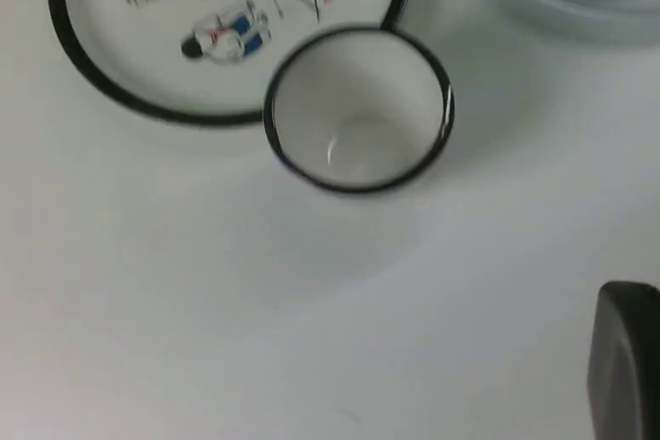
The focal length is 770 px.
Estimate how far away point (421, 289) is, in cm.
36.1
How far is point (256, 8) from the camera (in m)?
0.406
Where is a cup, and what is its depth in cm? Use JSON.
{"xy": [359, 90], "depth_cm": 34.6}
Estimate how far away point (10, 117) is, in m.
0.404
